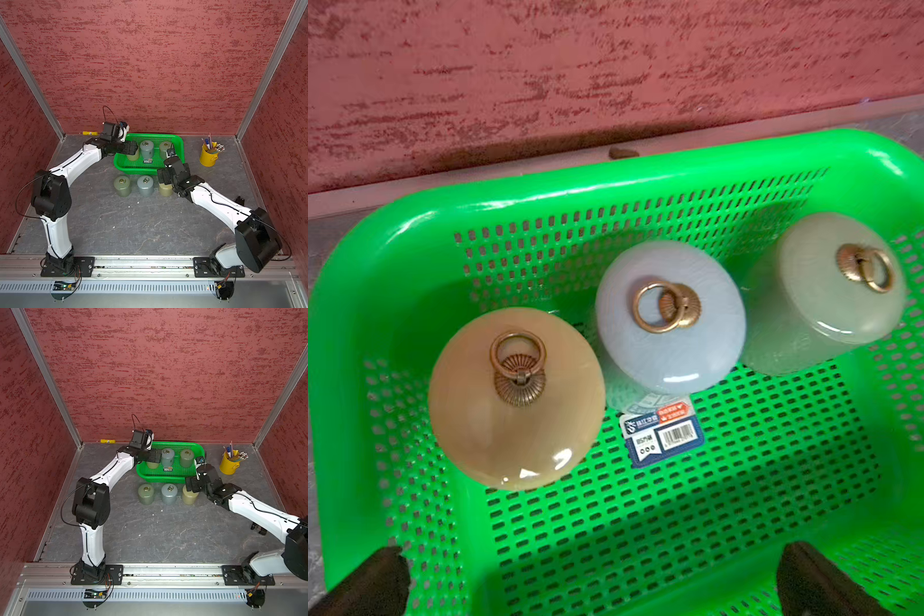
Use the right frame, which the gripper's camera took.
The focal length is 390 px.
Looking at the blue-grey tea canister near column 670, row 335 and the tan tea canister near column 517, row 414, the one closer to the robot's fingers is the tan tea canister.
Relative to the end effector, the green tea canister near column 821, row 294 falls on the right.
Straight-line range from the fingertips to the basket near column 642, row 179: 0.18m.
In the camera picture, the vertical way to aim at the green tea canister near column 821, row 294 is up.
